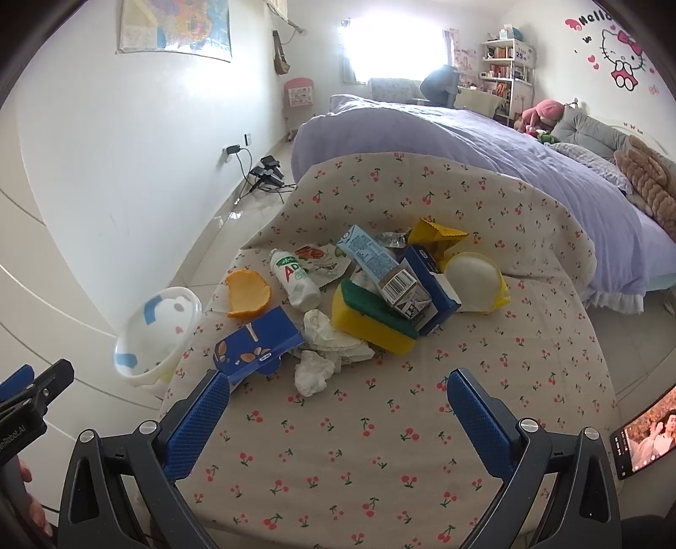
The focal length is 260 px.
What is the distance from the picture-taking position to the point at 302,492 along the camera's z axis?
18.2cm

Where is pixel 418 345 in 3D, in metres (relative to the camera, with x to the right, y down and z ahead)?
(0.090, 0.055, 0.286)

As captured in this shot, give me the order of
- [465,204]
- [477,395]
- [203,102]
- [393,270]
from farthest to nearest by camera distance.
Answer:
1. [203,102]
2. [465,204]
3. [393,270]
4. [477,395]

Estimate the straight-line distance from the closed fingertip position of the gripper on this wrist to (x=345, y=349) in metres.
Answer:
0.116

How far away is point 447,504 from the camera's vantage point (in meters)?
0.162

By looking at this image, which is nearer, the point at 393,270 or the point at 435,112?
the point at 393,270

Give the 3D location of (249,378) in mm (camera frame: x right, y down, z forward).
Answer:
(-101, 90, 266)

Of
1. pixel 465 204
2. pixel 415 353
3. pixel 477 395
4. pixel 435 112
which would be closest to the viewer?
pixel 477 395

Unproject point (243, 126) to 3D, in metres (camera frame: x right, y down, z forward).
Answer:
(-0.636, -1.124, 1.351)

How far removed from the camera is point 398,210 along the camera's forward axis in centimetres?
33.1

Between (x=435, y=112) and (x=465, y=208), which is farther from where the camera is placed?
(x=435, y=112)

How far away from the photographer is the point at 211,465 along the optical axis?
0.638 ft

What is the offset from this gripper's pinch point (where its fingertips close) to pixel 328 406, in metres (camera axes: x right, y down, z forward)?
(-0.013, 0.072, 0.114)

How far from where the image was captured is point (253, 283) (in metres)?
0.338

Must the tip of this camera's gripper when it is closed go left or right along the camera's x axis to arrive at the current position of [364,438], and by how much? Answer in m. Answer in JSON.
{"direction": "right", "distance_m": 0.022}

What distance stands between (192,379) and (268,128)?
7.535 ft

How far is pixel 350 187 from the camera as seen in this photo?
337 mm

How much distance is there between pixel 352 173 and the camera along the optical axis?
13.03 inches

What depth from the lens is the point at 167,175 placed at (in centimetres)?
71.1

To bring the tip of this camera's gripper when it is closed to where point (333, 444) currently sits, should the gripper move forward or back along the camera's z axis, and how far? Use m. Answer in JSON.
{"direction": "forward", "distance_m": 0.085}

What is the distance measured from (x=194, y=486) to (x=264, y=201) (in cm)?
140.1

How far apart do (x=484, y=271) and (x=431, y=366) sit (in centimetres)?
13.1

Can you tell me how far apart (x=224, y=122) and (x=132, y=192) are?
842mm

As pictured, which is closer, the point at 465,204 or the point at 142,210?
the point at 465,204

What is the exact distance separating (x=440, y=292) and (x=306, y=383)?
6.56 inches

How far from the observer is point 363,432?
0.222m

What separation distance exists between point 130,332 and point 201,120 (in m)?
1.054
